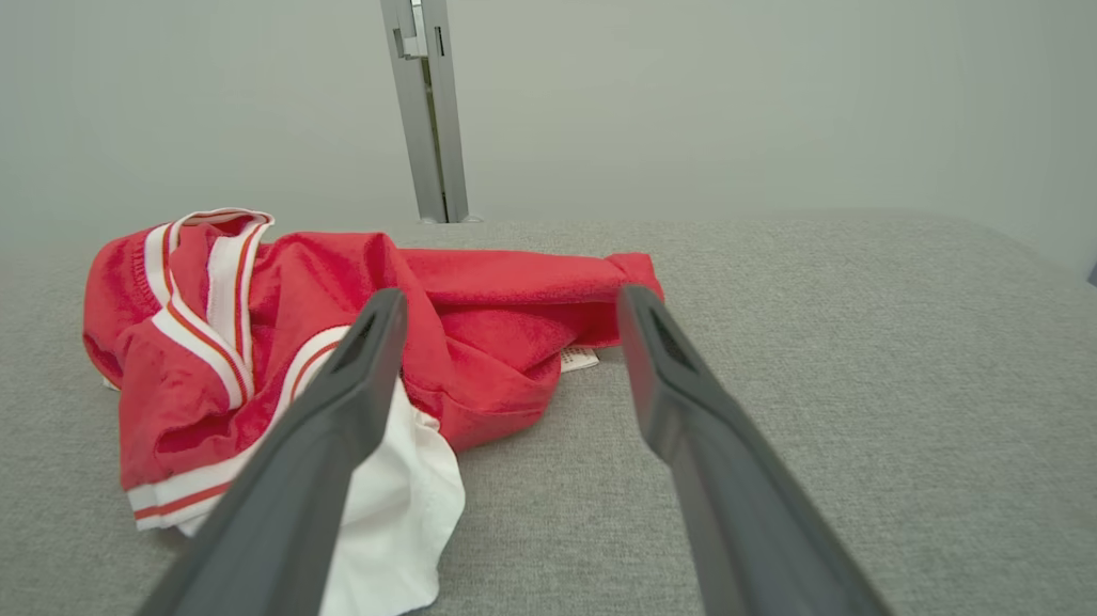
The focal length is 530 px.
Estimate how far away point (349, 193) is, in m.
0.792
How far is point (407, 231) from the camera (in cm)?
46.5
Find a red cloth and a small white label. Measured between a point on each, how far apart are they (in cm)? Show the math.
Red cloth: pixel (205, 362), depth ≈ 23.4 cm
Small white label: pixel (575, 357), depth ≈ 29.0 cm
Offset in the image plane ≈ 17.3 cm
Depth offset = 29.0 − 23.4 = 5.6 cm
Distance = √(offset in the image plane² + depth offset²) = √(17.3² + 5.6²) = 18.2 cm
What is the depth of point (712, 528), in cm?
6.6
